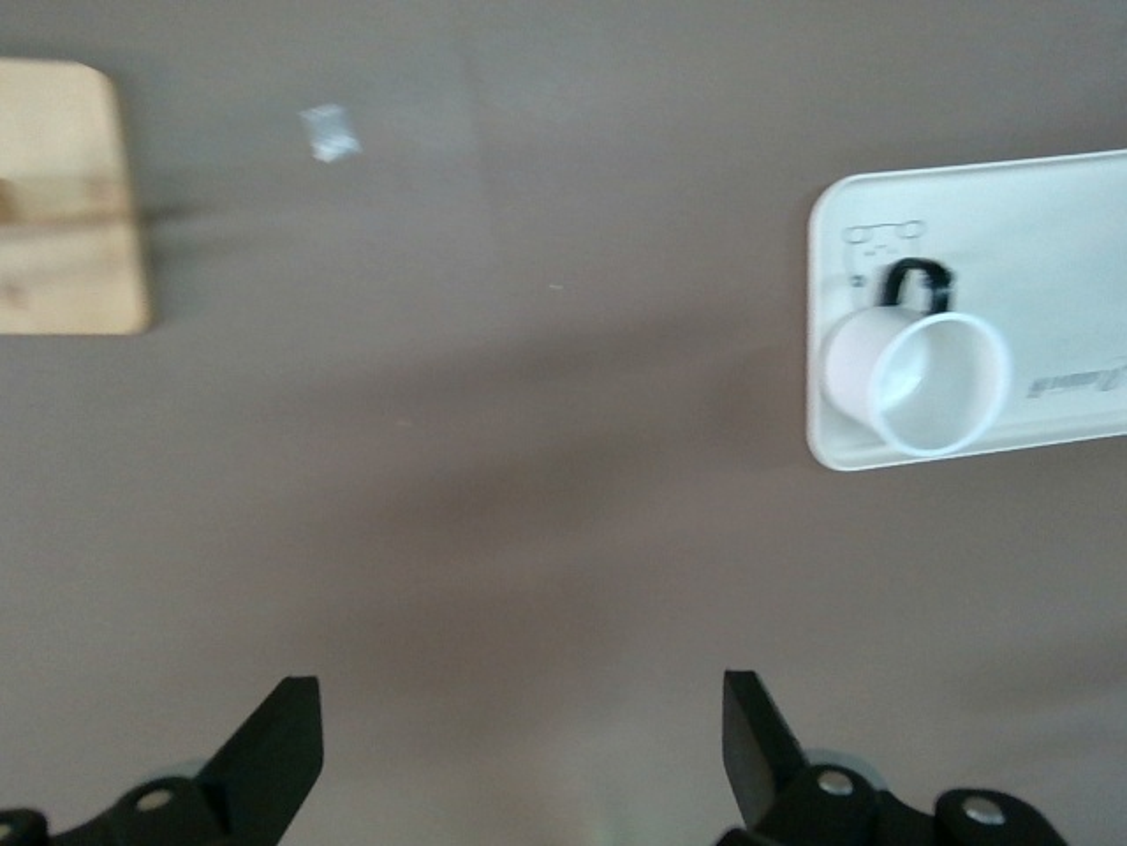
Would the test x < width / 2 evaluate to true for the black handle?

no

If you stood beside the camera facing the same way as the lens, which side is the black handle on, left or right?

right

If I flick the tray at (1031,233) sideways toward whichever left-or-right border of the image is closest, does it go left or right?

right

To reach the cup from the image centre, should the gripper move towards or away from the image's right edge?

towards

